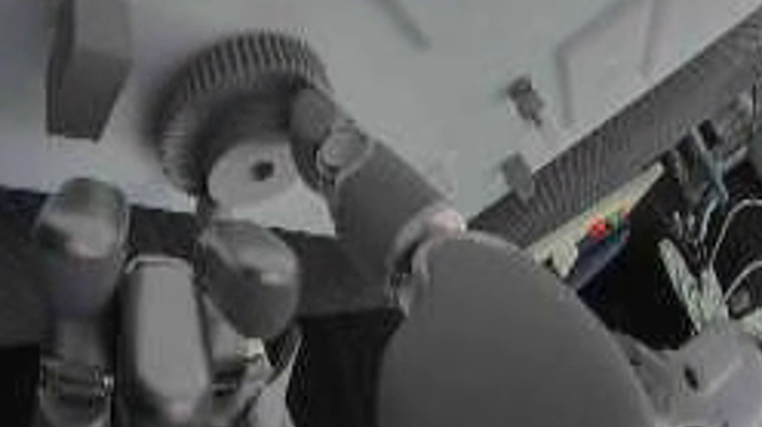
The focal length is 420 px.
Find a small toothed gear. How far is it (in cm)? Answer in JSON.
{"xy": [235, 90], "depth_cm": 11.0}
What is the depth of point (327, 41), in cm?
12.4
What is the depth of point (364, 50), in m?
0.13
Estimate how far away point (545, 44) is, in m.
0.17
